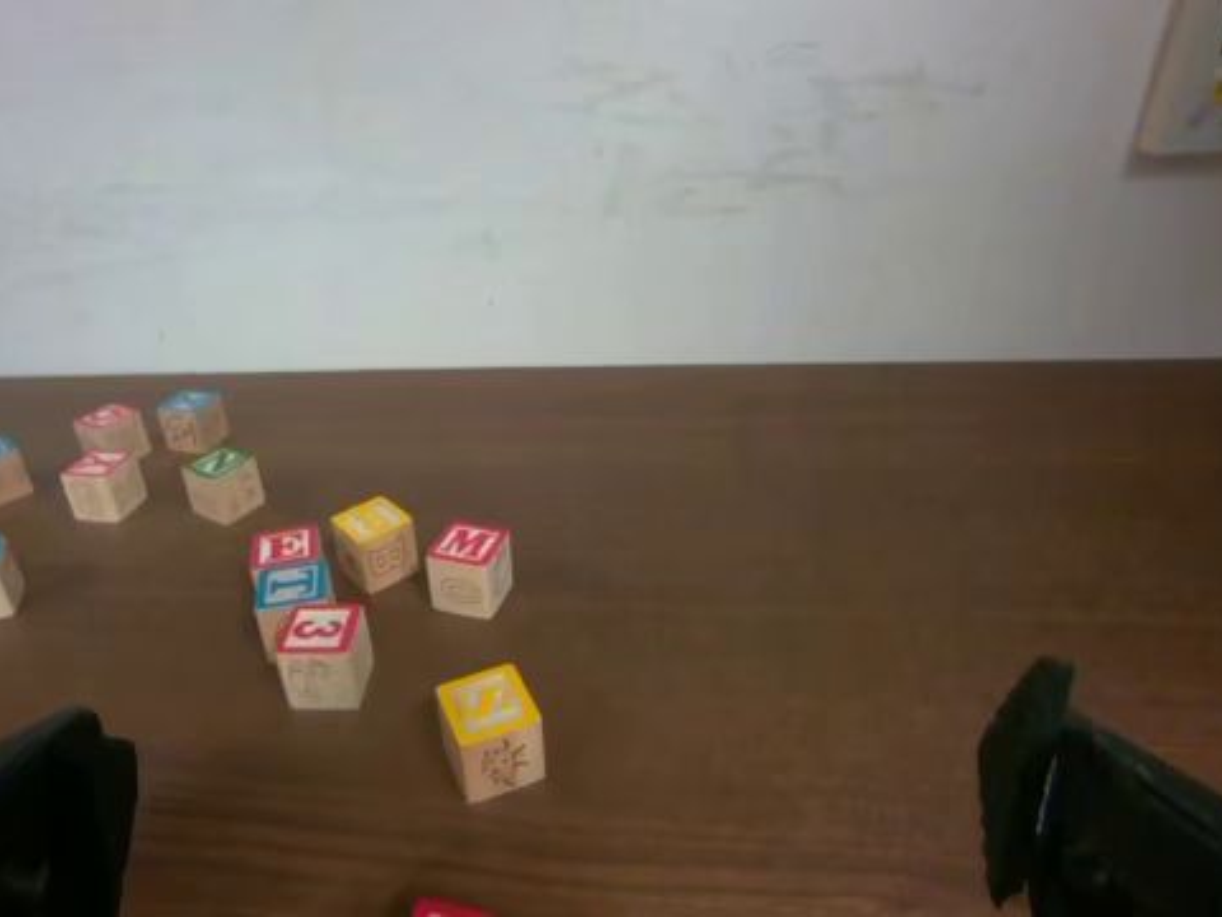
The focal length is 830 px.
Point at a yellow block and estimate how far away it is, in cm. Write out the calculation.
Position in the image: (484, 699)
Edge pixels: (447, 718), (524, 692)
Size in pixels = √((524 − 447)² + (718 − 692)²) = 81 px
True size ≈ 2.9 cm
Depth = focal length × true size ÷ size in pixels = 830 × 2.9 ÷ 81 = 29.7 cm
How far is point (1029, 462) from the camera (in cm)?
47.3
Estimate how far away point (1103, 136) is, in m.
0.512
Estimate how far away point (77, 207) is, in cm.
60.5
